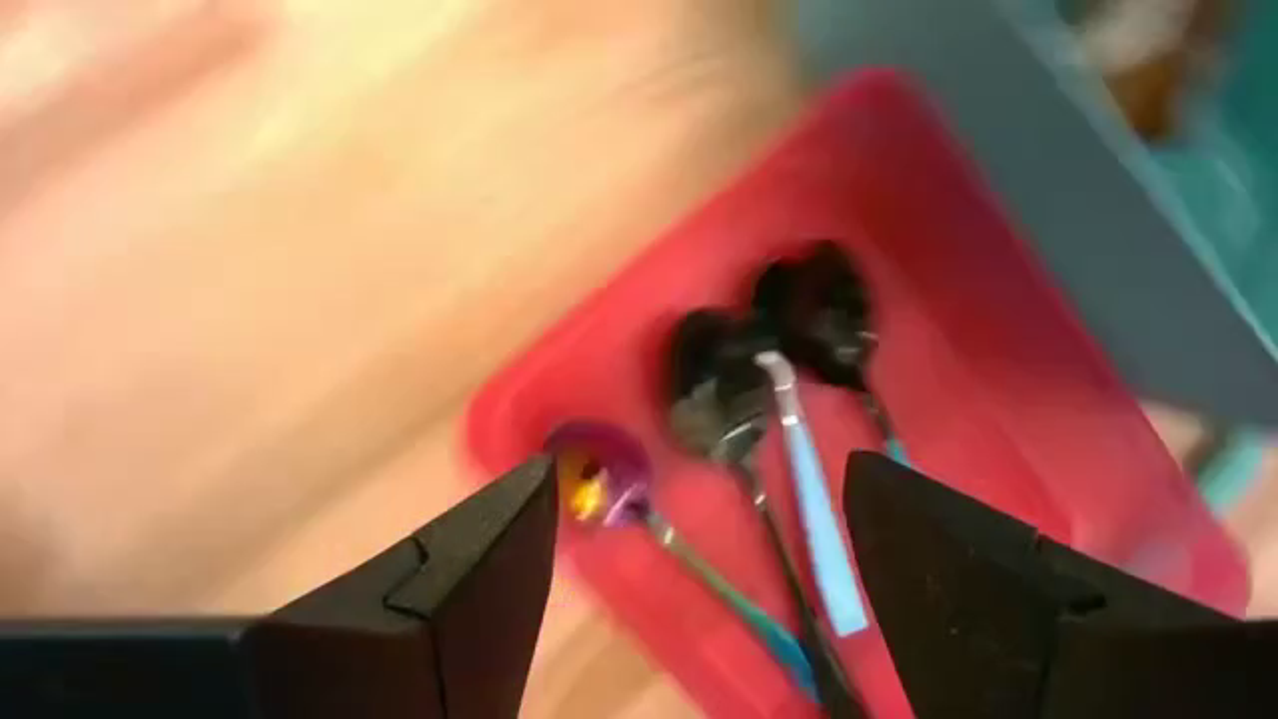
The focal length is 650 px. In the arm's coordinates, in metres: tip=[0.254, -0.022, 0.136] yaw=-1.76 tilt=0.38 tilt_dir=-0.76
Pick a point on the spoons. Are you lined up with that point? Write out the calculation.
Spoons: pixel (769, 380)
Spot straight below the gripper: (593, 403)
Error right in the image ~ 0.062 m
Error up in the image ~ 0.010 m
Image right, in the arm's axes = (cos(yaw), sin(yaw)) = (cos(-1.76), sin(-1.76)) = (-0.188, -0.982)
Image up, in the arm's axes = (-sin(yaw), cos(yaw)) = (0.982, -0.188)
Move = error right * image right + error up * image up = 0.062 * (-0.188, -0.982) + 0.010 * (0.982, -0.188) = (-0.002, -0.063) m
New position = tip + move = (0.254, -0.022) + (-0.002, -0.063) = (0.252, -0.085) m
Length of the move = sqrt((-0.002)**2 + (-0.063)**2) = 0.063 m
Lined up (within 0.02 m)? 0.063 >= 0.02, so no
